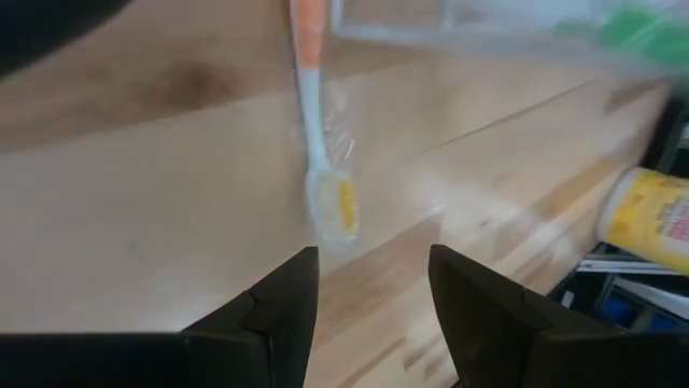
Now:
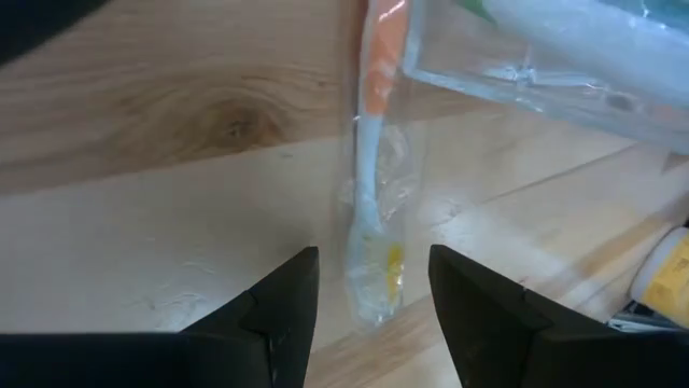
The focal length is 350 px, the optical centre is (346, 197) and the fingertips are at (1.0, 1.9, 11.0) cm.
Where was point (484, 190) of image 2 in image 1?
[429, 138]
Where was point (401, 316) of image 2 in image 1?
[370, 256]
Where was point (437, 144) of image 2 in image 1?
[376, 96]
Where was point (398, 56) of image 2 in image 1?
[326, 18]
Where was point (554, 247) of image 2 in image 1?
[509, 191]
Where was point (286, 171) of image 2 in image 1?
[241, 127]
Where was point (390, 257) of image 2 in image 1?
[342, 192]
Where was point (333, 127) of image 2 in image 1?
[277, 84]
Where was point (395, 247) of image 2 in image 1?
[346, 184]
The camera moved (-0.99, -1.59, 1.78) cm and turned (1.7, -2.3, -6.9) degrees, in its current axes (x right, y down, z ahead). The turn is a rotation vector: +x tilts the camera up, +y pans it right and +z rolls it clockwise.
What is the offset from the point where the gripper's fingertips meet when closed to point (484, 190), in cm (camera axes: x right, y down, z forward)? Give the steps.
Match in image 1: (429, 138)
Lens distortion: small
Without the rotation = (429, 138) rotated by (-1.7, 2.3, 6.9) degrees = (450, 159)
Shift in x = 450 - 484 = -34 px
Pixels from centre = 450 - 346 = 104 px
Depth = (focal length * move right - pixels from centre * move ahead) / shift = (350 * (-0.99) - 104 * 1.78) / (-34) = (-346.5 - 185.12) / (-34) = -531.62 / (-34) = 15.6 cm
Right of the camera = (x - centre x) * depth / focal length = (484 - 346) * 15.6 / 350 = 6.2 cm
Down from the camera = (y - centre y) * depth / focal length = (190 - 197) * 15.6 / 350 = -0.3 cm
From the fingertips = (right, down, depth) - fingertips = (6.2, -0.3, 15.6) - (1.0, 1.9, 11.0) = (5.2, -2.2, 4.6) cm
If I closed now, would that point be between the fingertips? no
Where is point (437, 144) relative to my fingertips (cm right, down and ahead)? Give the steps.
Match in image 1: (376, 96)
Lens distortion: small
Without the rotation = (376, 96) rotated by (-1.7, 2.3, 6.9) degrees = (401, 112)
Shift in x = 401 - 437 = -36 px
Pixels from centre = 401 - 346 = 55 px
Depth = (focal length * move right - pixels from centre * move ahead) / shift = (350 * (-0.99) - 55 * 1.78) / (-36) = (-346.5 - 97.9) / (-36) = -444.4 / (-36) = 12.3 cm
Right of the camera = (x - centre x) * depth / focal length = (437 - 346) * 12.3 / 350 = 3.2 cm
Down from the camera = (y - centre y) * depth / focal length = (144 - 197) * 12.3 / 350 = -1.9 cm
From the fingertips = (right, down, depth) - fingertips = (3.2, -1.9, 12.3) - (1.0, 1.9, 11.0) = (2.2, -3.8, 1.3) cm
If I closed now, would that point be between the fingertips? no
